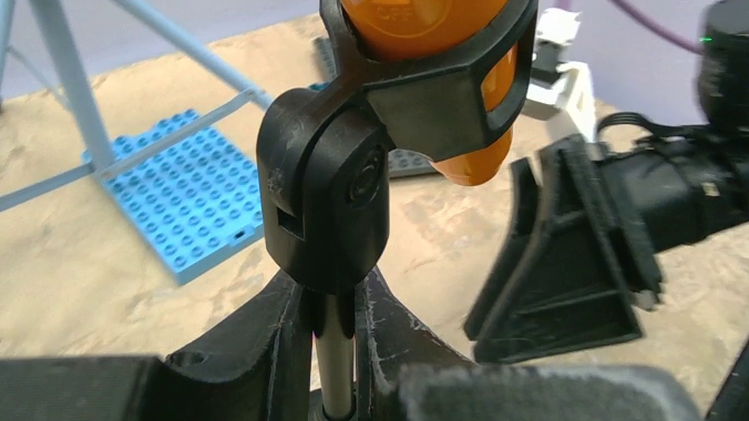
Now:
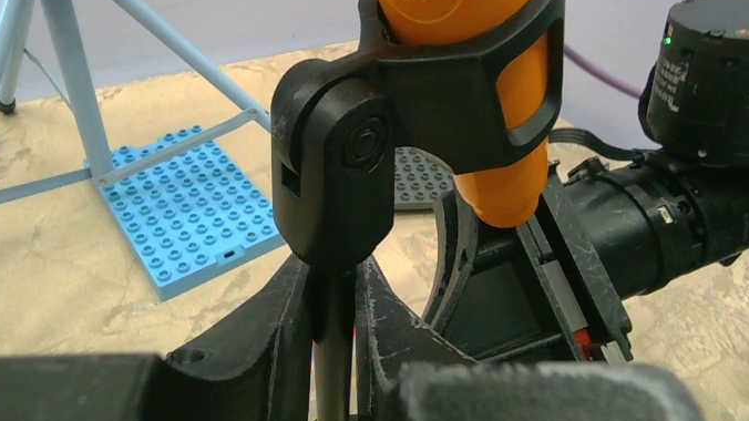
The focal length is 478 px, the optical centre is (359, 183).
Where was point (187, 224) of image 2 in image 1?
[195, 209]
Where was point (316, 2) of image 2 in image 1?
out of view
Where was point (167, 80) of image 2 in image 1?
[152, 64]
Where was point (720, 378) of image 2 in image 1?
[709, 309]
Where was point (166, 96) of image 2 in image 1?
[153, 81]
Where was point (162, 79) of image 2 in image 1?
[146, 63]
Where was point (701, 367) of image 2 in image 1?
[693, 300]
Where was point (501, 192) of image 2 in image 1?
moved
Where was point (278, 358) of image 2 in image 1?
on the gripper
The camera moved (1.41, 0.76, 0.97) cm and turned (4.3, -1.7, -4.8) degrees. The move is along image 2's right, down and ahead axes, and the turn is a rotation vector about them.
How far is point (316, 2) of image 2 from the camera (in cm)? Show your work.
Same point in image 1: out of view, so can't triangulate
Depth by eye ≈ 76.3 cm
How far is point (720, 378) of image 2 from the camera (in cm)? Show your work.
Same point in image 1: (709, 309)
Lens distortion: small
With the camera's turn undone = (709, 309) rotated by (-4.3, 1.7, 4.8) degrees = (727, 383)
Disparity in x = 727 - 720 = 7 px, too small to triangulate
Depth by eye ≈ 40.0 cm
